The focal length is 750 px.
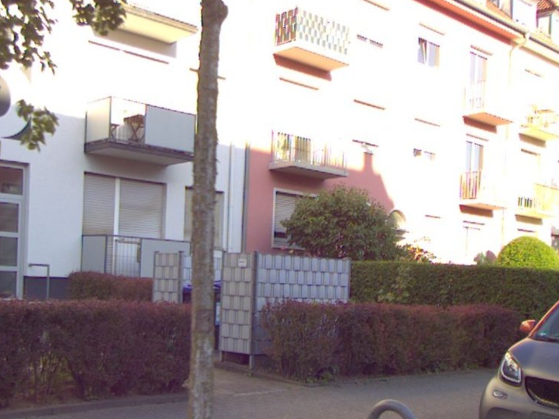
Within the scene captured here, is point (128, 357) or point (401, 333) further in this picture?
point (401, 333)

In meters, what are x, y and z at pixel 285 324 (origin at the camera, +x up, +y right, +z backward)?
(-1.50, 0.07, -10.18)

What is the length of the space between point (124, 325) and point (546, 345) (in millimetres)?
3989

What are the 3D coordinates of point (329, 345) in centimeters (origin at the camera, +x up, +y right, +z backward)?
(-176, 66, -1009)

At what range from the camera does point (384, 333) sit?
35.9 feet

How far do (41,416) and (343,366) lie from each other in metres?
5.18

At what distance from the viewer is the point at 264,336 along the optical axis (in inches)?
417

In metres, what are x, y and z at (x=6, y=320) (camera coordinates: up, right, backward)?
(-0.97, -2.51, -6.65)

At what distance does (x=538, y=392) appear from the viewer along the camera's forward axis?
20.2ft

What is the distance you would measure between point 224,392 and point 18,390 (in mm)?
2563

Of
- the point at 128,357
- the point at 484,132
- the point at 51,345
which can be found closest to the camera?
the point at 51,345

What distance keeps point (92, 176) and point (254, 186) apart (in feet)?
15.8

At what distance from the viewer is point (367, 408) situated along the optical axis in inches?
329

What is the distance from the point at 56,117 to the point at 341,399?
19.3 ft

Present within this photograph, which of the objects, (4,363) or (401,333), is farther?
(401,333)

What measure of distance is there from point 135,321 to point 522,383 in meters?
3.82

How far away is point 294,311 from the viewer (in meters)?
10.1

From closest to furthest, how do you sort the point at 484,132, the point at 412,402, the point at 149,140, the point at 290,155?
the point at 412,402 → the point at 149,140 → the point at 290,155 → the point at 484,132

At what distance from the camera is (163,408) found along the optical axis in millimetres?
7562

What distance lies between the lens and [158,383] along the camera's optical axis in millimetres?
8622

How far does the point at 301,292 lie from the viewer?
11390mm

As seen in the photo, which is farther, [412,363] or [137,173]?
[137,173]

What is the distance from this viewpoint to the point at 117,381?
25.4 ft
